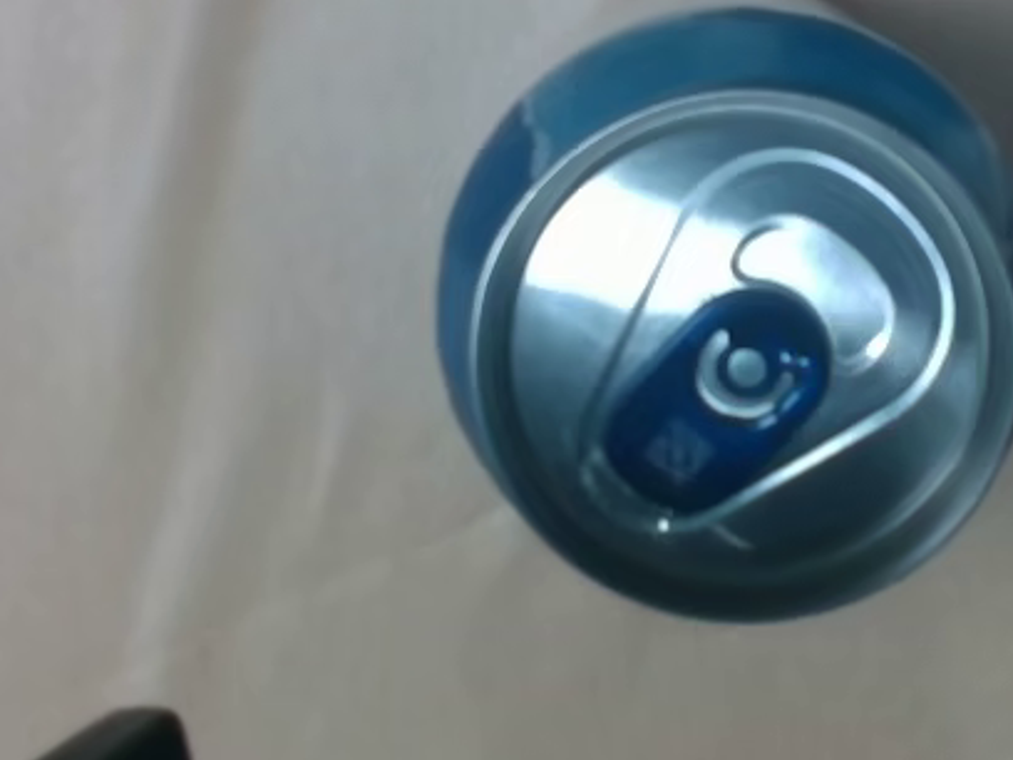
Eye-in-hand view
Q1. The can — depth?
A1. 6 inches

